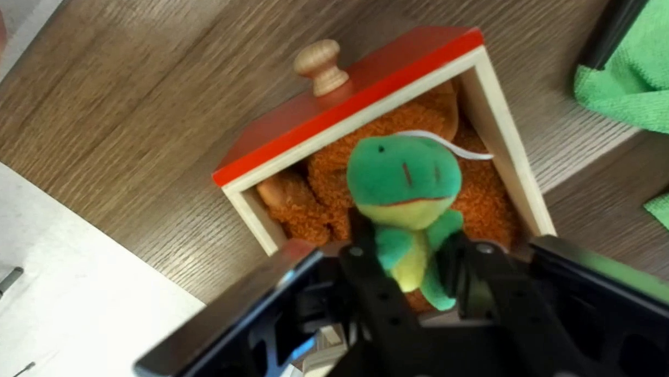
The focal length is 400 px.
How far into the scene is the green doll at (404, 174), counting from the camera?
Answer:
14.2 cm.
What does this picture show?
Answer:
A black gripper holds a small green and yellow stuffed toy over an open wooden drawer with a red front that has a brown-orange plush inside.
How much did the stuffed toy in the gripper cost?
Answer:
The photo can't tell us its price.
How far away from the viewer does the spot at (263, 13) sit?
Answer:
21.4 cm.
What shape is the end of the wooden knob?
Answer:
It is rounded.
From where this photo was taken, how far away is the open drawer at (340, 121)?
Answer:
14.7 cm.
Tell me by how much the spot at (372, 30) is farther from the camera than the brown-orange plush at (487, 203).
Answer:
3.6 cm.
